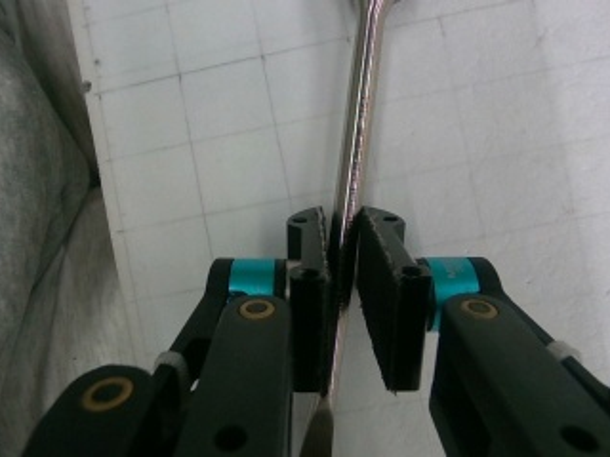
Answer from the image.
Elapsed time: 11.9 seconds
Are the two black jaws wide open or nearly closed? Nearly closed
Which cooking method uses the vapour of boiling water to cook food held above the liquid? Steaming
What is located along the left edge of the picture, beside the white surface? Grey fabric
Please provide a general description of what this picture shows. A black gripper with teal accents is positioned around a thin, shiny metal utensil or rod on a white surface marked with grid lines, with grey fabric at the left.
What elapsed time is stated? 11.9 seconds
What's the range from the camera to the spot at pixel (546, 252)? Answer in millimetres. around 108 millimetres
